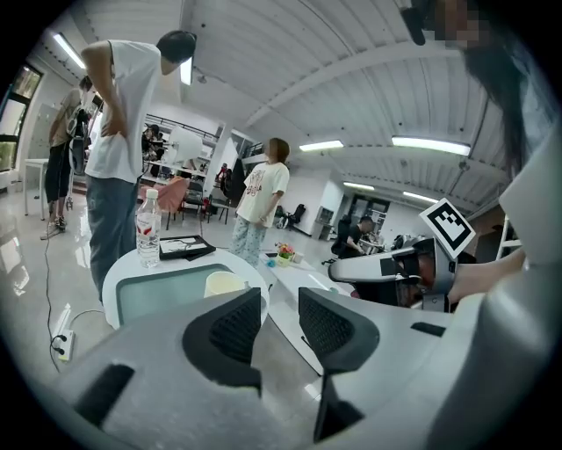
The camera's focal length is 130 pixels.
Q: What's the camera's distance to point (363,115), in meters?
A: around 1.682 meters
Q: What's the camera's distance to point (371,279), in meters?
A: around 0.122 meters
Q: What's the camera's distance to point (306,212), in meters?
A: around 4.954 meters
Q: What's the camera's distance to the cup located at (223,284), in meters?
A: around 0.249 meters
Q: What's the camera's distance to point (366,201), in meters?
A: around 4.899 meters
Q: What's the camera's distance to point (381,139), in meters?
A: around 2.038 meters
